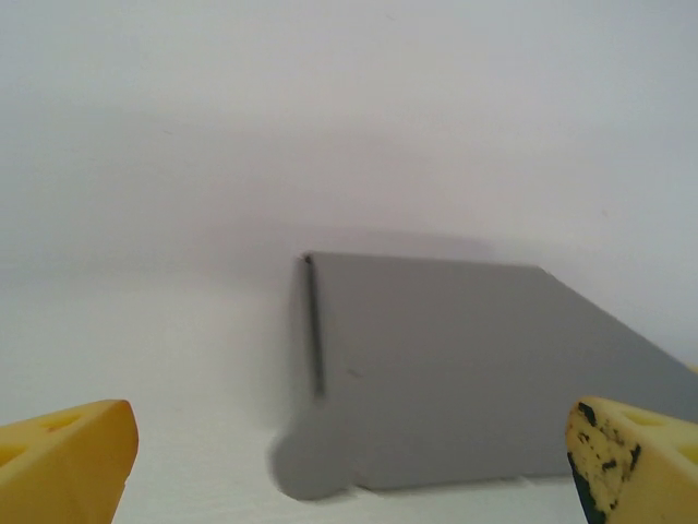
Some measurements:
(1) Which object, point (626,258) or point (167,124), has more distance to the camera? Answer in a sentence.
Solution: My answer is point (626,258).
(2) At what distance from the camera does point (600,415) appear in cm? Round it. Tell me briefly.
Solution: 8 centimeters.
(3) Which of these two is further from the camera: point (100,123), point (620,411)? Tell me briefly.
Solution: Probably point (100,123).
